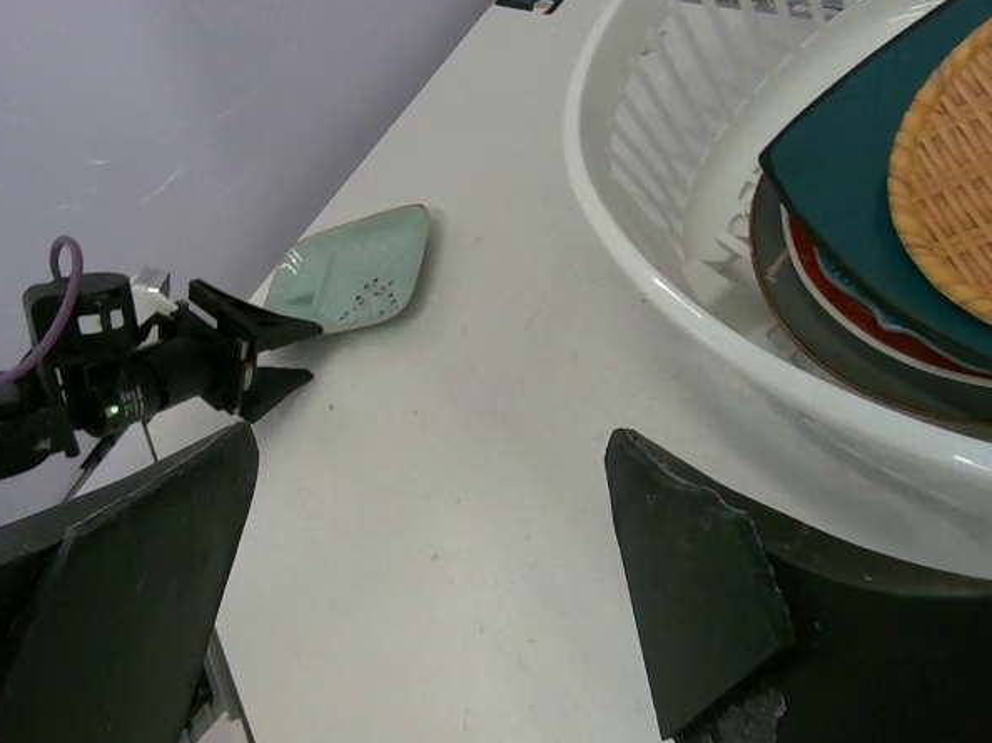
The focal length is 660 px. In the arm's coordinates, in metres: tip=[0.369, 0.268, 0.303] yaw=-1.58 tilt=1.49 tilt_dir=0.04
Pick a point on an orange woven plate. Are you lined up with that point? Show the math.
Orange woven plate: pixel (942, 156)
Where the gripper would land if lowered straight down: (736, 647)
Gap right in the image ≈ 0.155 m
Gap up in the image ≈ 0.170 m
Image right, in the arm's axes = (cos(yaw), sin(yaw)) = (cos(-1.58), sin(-1.58)) = (-0.009, -1.000)
Image up, in the arm's axes = (-sin(yaw), cos(yaw)) = (1.000, -0.009)
Move = gap right × image right + gap up × image up = 0.155 × (-0.009, -1.000) + 0.170 × (1.000, -0.009) = (0.169, -0.157) m
Target = tip + move = (0.369, 0.268) + (0.169, -0.157) = (0.538, 0.111) m
Distance to move = √(0.169² + (-0.157)²) = 0.231 m
Lined up (within 0.02 m)? 0.231 ≥ 0.02, so no
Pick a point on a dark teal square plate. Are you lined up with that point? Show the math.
Dark teal square plate: pixel (827, 164)
Where the gripper would land if lowered straight down: (736, 647)
Gap right in the image ≈ 0.114 m
Gap up in the image ≈ 0.191 m
Image right, in the arm's axes = (cos(yaw), sin(yaw)) = (cos(-1.58), sin(-1.58)) = (-0.009, -1.000)
Image up, in the arm's axes = (-sin(yaw), cos(yaw)) = (1.000, -0.009)
Move = gap right × image right + gap up × image up = 0.114 × (-0.009, -1.000) + 0.191 × (1.000, -0.009) = (0.190, -0.116) m
Target = tip + move = (0.369, 0.268) + (0.190, -0.116) = (0.559, 0.152) m
Distance to move = √(0.190² + (-0.116)²) = 0.223 m
Lined up (within 0.02 m)? 0.223 ≥ 0.02, so no
